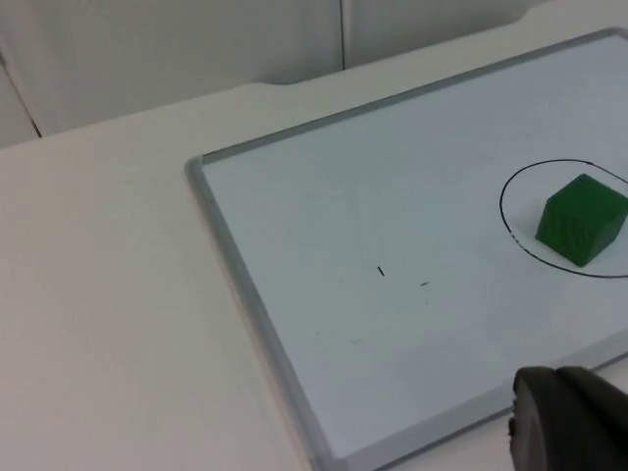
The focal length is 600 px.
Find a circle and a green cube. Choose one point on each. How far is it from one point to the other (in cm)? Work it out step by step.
Circle: pixel (522, 235), depth ≈ 54.8 cm
Green cube: pixel (583, 218), depth ≈ 49.0 cm
Difference across the image ≈ 3.2 cm
Depth difference = 54.8 − 49.0 = 5.8 cm
Distance = √(difference across the image² + depth difference²) = √(3.2² + 5.8²) = 6.6 cm
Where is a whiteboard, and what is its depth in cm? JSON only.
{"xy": [399, 306], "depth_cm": 50.3}
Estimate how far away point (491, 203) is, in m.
0.579
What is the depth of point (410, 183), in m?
0.607
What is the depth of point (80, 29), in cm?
64.7
